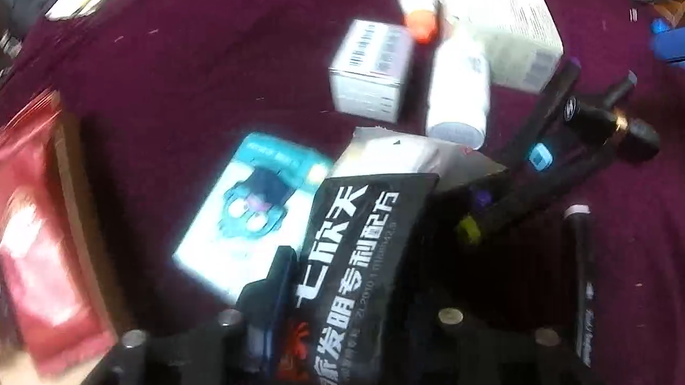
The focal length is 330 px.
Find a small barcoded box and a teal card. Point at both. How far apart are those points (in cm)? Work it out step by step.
Small barcoded box: at (372, 73), depth ≈ 15.4 cm
Teal card: at (250, 210), depth ≈ 14.3 cm
Gap across the image ≈ 8.7 cm
Depth gap = 15.4 − 14.3 = 1.1 cm
Distance = √(gap across the image² + depth gap²) = √(8.7² + 1.1²) = 8.8 cm
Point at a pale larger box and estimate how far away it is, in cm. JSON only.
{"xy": [499, 20], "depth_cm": 15.8}
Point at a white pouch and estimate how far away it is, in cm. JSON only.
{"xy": [394, 151], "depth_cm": 11.4}
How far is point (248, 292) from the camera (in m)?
0.089
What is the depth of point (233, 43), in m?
0.226
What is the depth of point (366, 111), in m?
0.175
